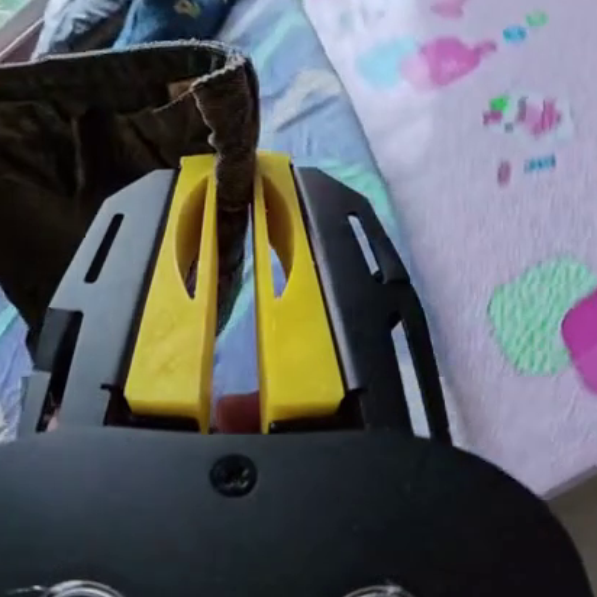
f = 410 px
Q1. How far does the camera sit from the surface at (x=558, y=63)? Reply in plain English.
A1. The depth of the surface at (x=558, y=63) is 0.489 meters.

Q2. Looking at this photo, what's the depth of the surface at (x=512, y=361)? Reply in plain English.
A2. The estimated depth of the surface at (x=512, y=361) from the camera is 0.423 meters.

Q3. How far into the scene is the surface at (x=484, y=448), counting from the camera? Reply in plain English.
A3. The camera is separated from the surface at (x=484, y=448) by 0.405 meters.

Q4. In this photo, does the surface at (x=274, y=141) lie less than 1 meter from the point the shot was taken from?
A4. yes

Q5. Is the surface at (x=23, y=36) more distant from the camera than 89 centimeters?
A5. yes

